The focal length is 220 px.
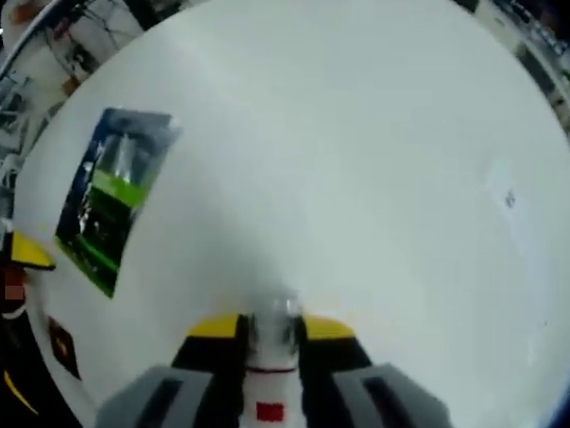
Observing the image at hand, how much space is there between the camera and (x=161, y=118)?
15.8 cm

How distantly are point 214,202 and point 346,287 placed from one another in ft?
0.33

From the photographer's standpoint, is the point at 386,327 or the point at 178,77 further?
the point at 178,77

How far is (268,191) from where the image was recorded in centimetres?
14.1

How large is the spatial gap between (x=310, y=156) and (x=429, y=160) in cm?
9.5

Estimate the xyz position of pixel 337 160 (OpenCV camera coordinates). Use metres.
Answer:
(0.036, -0.036, 0.144)

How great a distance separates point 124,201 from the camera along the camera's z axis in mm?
144

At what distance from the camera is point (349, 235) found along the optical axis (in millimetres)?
133

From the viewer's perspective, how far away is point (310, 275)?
0.13 metres

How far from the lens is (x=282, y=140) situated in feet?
0.49

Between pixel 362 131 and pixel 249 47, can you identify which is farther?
pixel 249 47

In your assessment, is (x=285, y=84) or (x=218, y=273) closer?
(x=218, y=273)

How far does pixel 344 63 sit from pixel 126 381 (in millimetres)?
349

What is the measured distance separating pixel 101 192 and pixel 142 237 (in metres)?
0.07

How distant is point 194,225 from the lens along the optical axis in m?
0.14

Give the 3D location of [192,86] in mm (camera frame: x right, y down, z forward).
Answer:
(-83, -118, 165)

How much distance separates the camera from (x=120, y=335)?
12.3 cm

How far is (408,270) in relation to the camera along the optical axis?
0.13 meters

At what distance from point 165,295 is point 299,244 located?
0.325ft

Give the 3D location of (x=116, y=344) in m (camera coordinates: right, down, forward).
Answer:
(-0.142, 0.111, 0.122)

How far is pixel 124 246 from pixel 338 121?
0.19m
